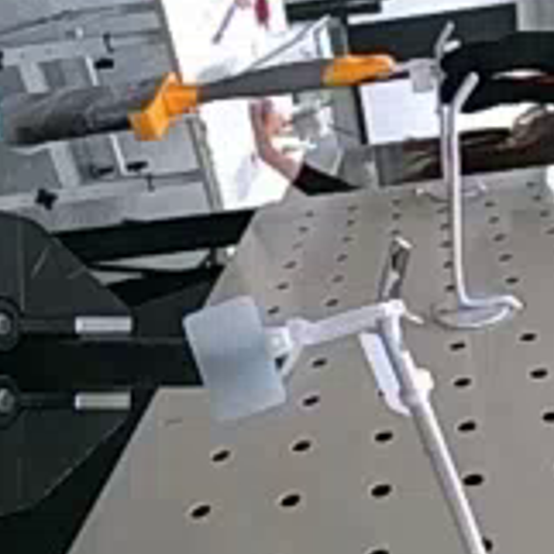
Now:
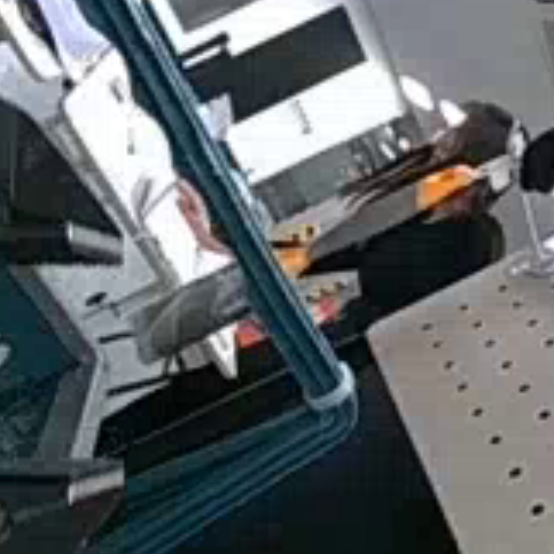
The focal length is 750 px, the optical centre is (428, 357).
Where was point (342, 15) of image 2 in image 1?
[511, 12]
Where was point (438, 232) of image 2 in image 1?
hidden
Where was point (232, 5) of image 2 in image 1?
out of view
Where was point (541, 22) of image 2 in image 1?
out of view
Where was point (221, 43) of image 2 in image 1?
out of view
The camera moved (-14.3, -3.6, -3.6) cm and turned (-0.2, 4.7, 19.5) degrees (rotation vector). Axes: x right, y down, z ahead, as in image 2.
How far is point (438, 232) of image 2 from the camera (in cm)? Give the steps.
Match in image 1: hidden, so can't triangulate
Estimated depth ≈ 161.9 cm
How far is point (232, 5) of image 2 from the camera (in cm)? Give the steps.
Match in image 1: out of view, so can't triangulate
Estimated depth ≈ 518.1 cm
